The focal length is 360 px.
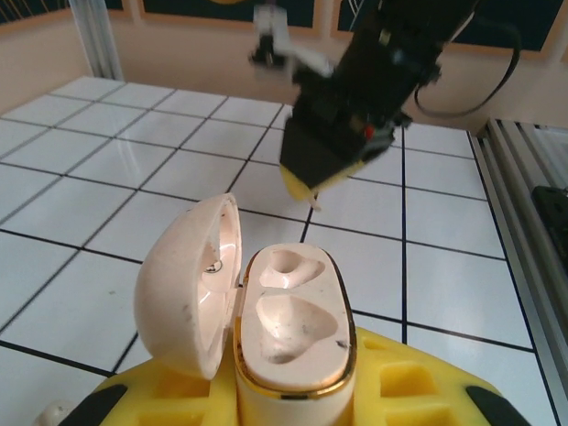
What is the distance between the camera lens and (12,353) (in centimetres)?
26.0

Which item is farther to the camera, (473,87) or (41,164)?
(473,87)

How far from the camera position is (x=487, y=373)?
0.261m

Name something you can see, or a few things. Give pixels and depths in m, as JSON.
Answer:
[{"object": "open charging case", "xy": [291, 361], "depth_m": 0.060}, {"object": "white-tiled worktop", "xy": [104, 169], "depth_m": 0.447}]

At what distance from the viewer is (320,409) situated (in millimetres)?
57

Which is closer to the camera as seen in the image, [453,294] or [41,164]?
[453,294]

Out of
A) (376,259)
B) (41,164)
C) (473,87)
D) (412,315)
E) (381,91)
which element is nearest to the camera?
(381,91)

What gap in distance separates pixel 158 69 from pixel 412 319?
0.658m

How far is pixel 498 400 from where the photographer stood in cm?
5.8

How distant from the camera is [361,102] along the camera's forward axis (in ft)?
0.806

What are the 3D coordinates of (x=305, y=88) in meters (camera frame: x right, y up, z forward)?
(0.014, 0.083, 0.243)

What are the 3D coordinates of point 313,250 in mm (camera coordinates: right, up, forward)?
(8, -10, 97)

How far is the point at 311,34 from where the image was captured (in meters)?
0.606

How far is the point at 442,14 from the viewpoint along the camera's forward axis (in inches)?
8.44

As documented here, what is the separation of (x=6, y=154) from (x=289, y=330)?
54.2 cm

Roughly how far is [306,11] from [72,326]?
55.6 centimetres

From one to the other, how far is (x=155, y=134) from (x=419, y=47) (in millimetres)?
400

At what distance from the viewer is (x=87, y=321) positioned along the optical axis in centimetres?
28.2
